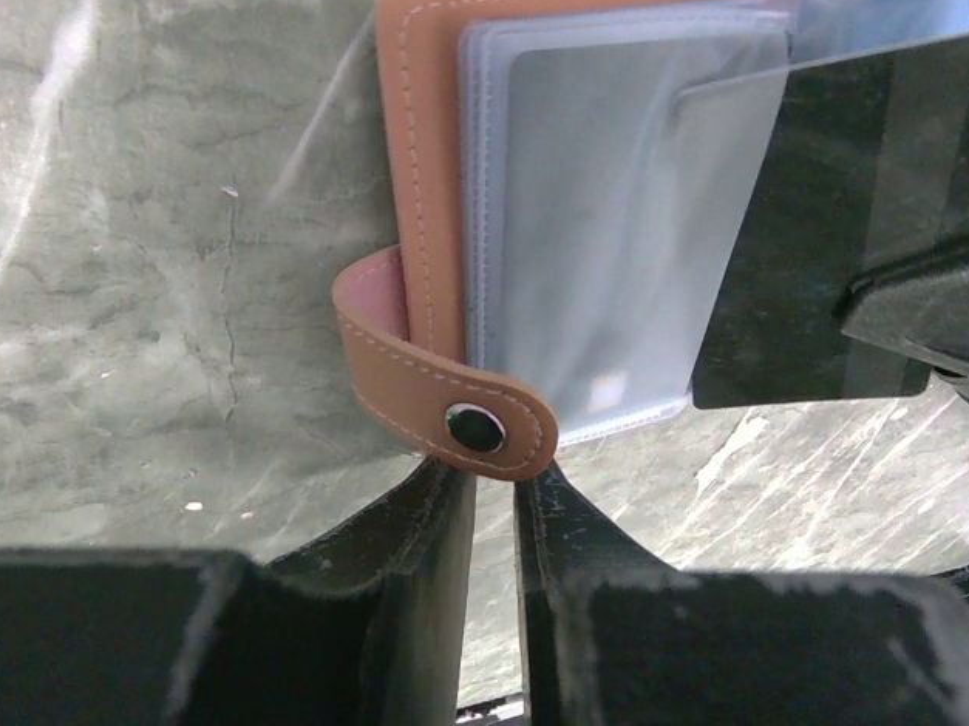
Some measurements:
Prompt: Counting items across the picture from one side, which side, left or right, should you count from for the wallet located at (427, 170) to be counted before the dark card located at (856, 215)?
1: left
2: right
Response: 1

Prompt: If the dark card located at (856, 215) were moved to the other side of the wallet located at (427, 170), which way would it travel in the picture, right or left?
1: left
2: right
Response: 1

